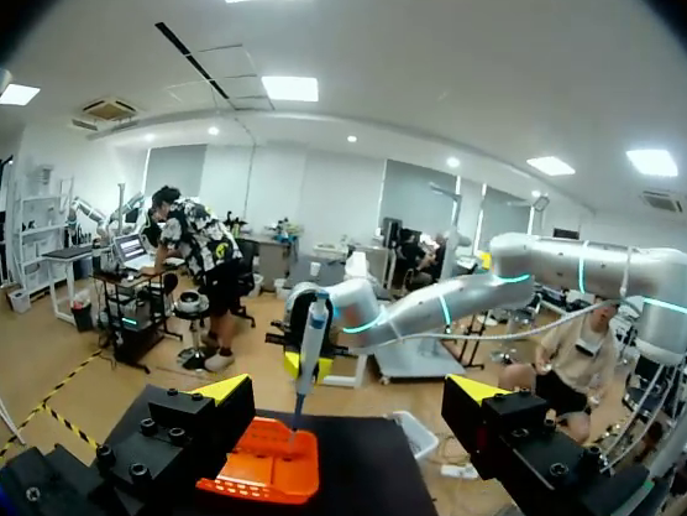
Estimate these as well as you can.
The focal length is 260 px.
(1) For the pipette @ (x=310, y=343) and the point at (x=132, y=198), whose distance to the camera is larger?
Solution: The point at (x=132, y=198)
